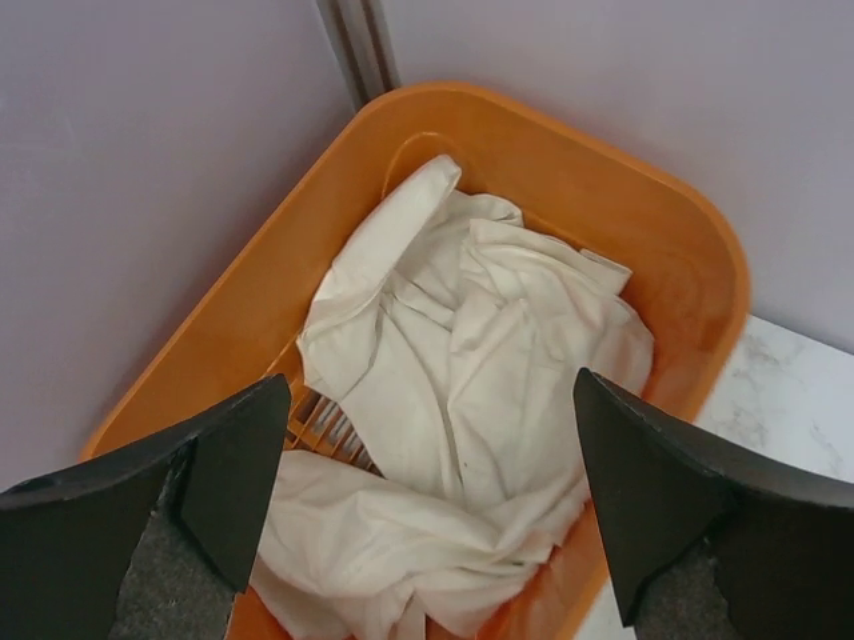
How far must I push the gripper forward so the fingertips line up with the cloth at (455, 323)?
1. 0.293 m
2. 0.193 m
2
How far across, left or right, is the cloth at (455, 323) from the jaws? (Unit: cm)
1.9 cm right
